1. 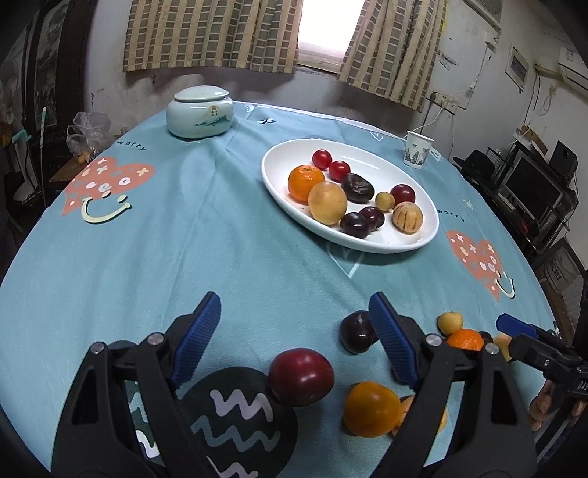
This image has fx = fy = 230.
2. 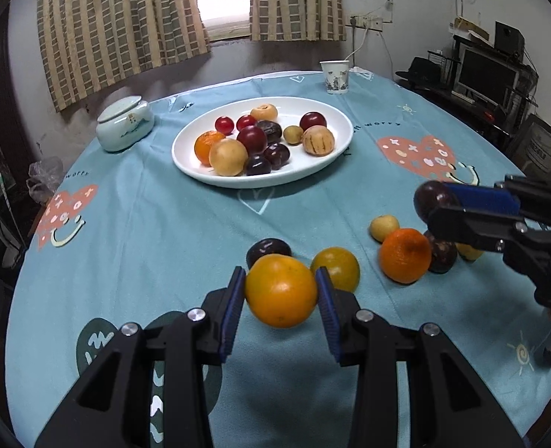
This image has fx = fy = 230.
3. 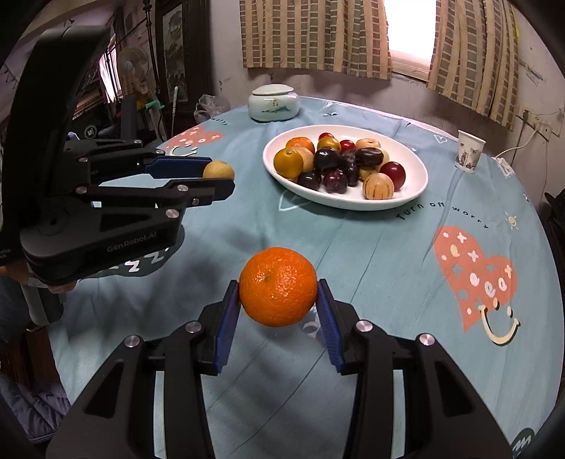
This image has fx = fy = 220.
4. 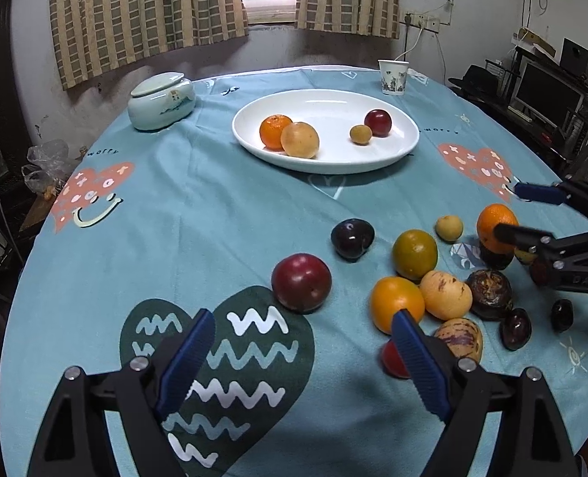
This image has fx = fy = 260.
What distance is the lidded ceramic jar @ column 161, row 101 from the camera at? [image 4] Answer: It's about 14.1 in away.
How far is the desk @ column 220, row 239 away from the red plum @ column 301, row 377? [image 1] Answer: Straight line: 5.7 in.
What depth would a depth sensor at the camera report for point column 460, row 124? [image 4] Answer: About 15.7 in from the camera.
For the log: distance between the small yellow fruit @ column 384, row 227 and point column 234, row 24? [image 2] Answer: Somewhere around 44.9 in.
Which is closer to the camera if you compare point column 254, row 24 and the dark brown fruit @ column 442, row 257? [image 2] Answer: the dark brown fruit @ column 442, row 257
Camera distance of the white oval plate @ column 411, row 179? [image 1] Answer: It's about 13.2 in away.
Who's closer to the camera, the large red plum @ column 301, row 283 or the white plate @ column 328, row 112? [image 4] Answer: Closer: the large red plum
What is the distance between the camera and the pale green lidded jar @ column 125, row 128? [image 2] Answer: 13.4 in from the camera.
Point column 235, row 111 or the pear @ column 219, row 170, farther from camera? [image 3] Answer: The farther one is point column 235, row 111.
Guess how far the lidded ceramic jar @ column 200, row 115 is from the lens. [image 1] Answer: Close to 12.8 in.
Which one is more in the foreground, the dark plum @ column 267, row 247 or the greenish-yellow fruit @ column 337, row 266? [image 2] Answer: The greenish-yellow fruit is in front.
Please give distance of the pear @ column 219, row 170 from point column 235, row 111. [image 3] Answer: Straight line: 20.4 in.
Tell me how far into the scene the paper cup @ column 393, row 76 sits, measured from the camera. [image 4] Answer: It's 18.3 in away.
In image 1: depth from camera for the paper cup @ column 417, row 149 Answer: 17.8 in.
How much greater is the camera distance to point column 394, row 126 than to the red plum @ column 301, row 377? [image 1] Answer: Looks like 37.1 in.
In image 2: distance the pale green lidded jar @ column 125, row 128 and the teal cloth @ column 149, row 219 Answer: I'd say 9.9 in.
